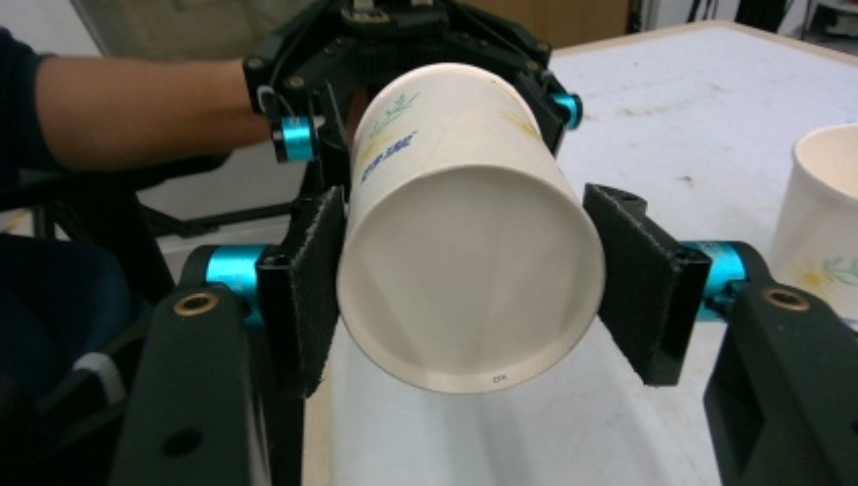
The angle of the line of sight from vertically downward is 52 deg.
